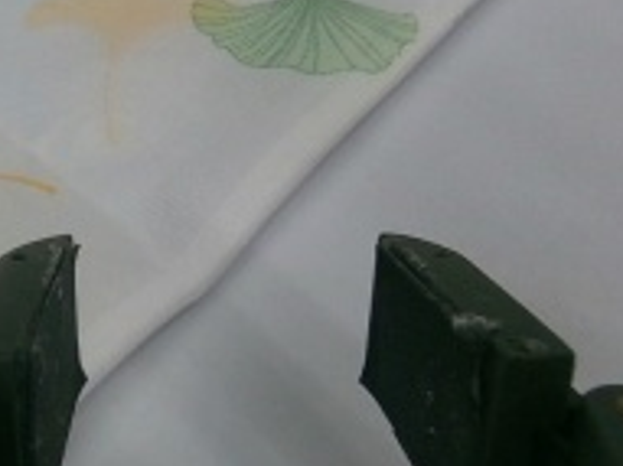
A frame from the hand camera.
Operator: Which is farther away in this picture, the point at (572, 448) or the point at (500, 128)? Tell me briefly.
Robot: The point at (500, 128) is farther.
Operator: Which is farther away in this picture, the point at (582, 343) or the point at (27, 412)? Tell me briefly.
Robot: The point at (582, 343) is farther.
Operator: Which is farther away in this picture, the point at (141, 435) or the point at (334, 118)? Tell me briefly.
Robot: The point at (334, 118) is farther.
Operator: How far from the camera would you say the point at (327, 304) is? Tell me briefly.
Robot: 0.150 m, roughly.
